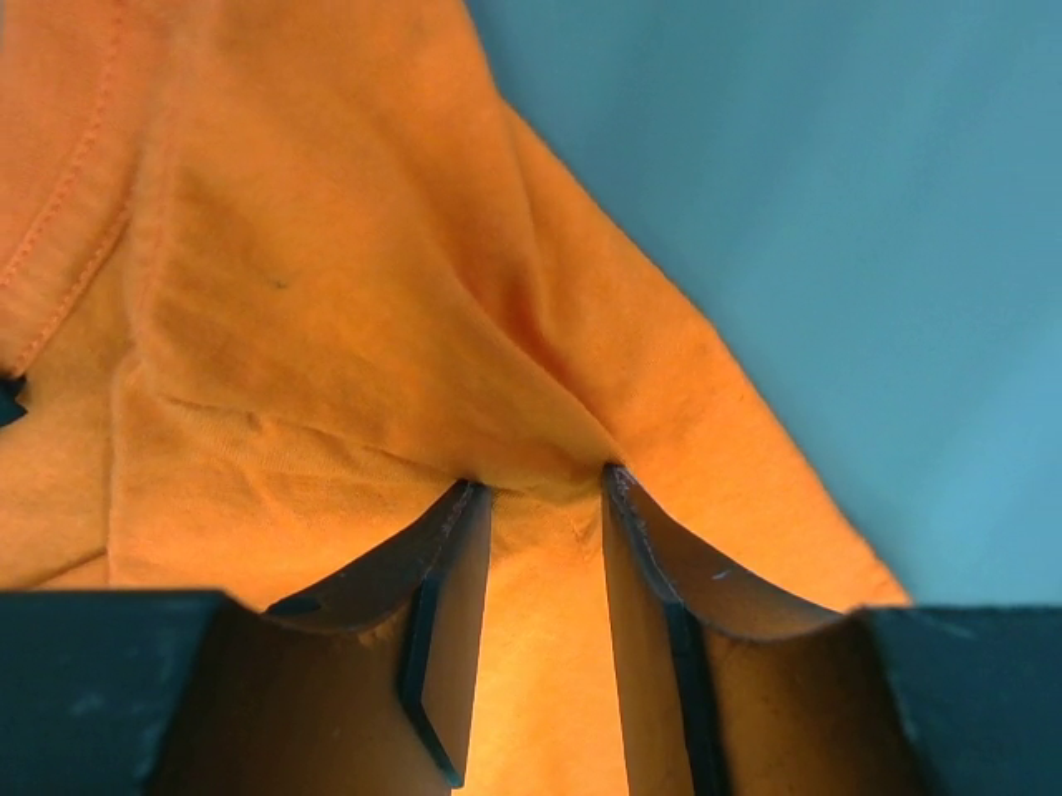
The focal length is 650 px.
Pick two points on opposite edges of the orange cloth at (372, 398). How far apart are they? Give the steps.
Real span ≈ 15.1 cm
Opposite edges: (29, 398), (759, 398)
Apparent span = 759 - 29 = 730 px
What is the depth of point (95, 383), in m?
0.121
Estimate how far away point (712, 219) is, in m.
0.128
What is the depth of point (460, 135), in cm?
11.2
